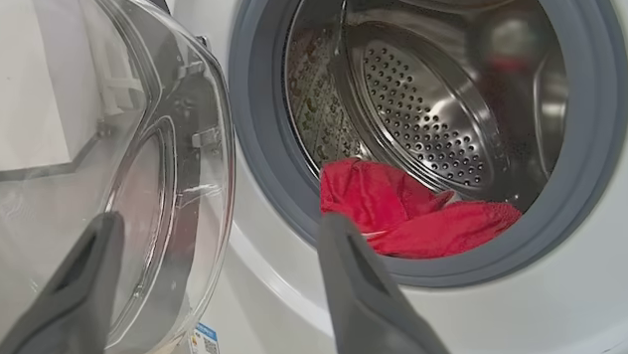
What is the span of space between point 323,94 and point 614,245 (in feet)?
1.63

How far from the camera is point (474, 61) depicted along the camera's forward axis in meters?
0.73

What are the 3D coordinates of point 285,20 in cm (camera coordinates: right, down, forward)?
(-3.1, -16.3, 51.4)

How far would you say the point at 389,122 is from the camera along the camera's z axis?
844 mm

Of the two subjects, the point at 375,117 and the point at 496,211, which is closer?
the point at 496,211

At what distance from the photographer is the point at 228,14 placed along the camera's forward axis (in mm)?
479

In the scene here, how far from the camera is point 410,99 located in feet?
2.65

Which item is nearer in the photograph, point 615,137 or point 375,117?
point 615,137

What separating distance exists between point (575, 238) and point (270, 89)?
307mm

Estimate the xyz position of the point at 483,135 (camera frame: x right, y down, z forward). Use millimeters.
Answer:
(229, -58, 752)

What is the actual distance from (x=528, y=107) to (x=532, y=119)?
0.02 m

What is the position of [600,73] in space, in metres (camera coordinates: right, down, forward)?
(0.168, -0.062, 0.334)

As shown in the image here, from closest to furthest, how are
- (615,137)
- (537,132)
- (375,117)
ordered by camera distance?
(615,137), (537,132), (375,117)

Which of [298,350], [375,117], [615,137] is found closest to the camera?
[615,137]

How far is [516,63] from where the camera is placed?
697mm

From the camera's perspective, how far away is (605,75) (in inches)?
13.11

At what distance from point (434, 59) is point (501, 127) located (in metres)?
0.13

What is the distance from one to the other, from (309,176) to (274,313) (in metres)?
0.16

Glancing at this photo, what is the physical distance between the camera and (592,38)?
330 millimetres

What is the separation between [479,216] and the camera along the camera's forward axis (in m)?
0.46

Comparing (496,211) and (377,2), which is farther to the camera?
(377,2)

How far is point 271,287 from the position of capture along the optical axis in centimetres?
55.1
